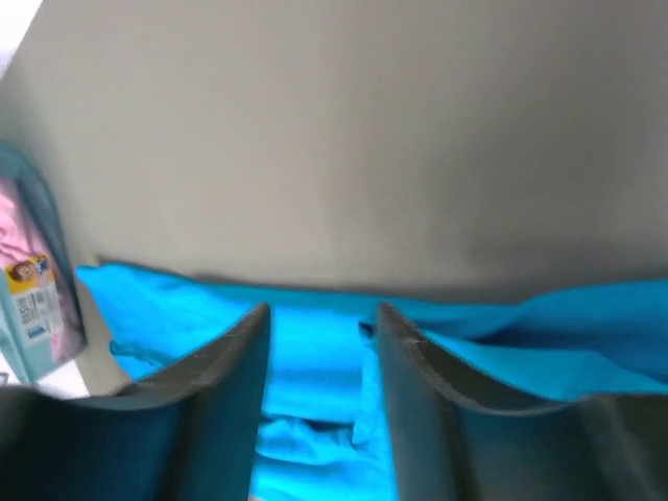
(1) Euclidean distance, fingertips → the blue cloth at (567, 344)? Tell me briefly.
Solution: Around 0.081 m, I'd say.
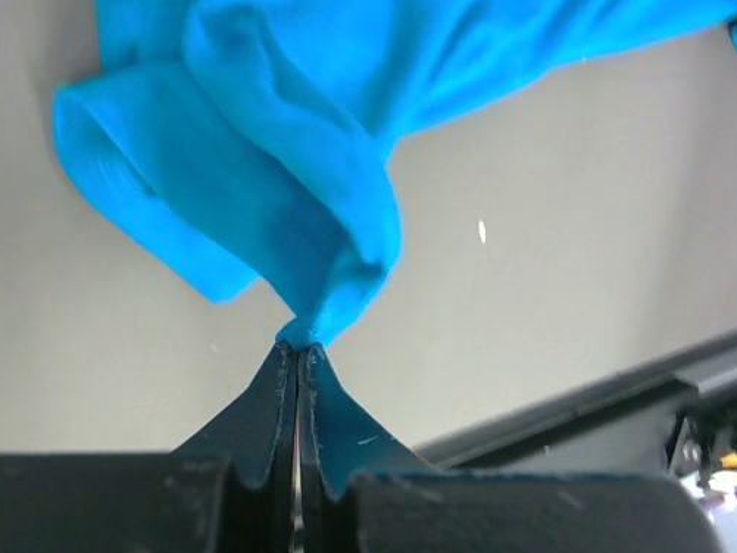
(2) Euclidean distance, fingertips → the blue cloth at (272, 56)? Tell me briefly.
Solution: Around 0.088 m, I'd say.
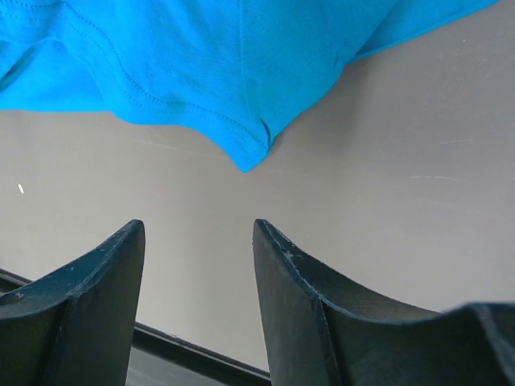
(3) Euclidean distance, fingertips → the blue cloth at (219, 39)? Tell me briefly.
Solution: Around 0.072 m, I'd say.
